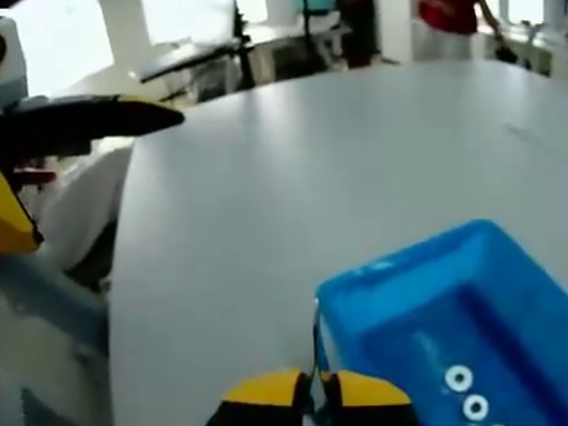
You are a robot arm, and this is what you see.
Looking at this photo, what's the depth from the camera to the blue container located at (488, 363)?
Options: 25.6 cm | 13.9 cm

13.9 cm

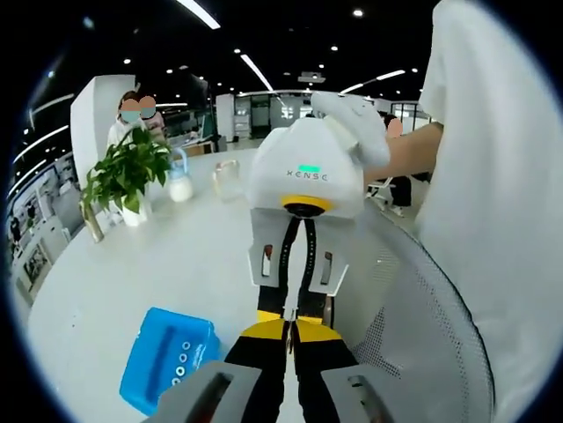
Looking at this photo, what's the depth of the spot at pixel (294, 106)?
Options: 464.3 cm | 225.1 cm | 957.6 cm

464.3 cm

